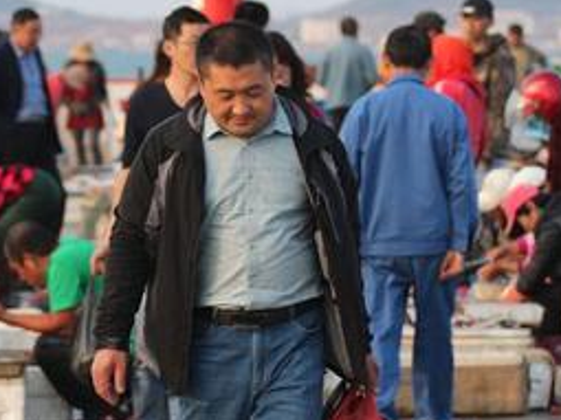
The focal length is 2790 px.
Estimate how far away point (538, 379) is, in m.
13.984
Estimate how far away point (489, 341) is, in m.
14.074
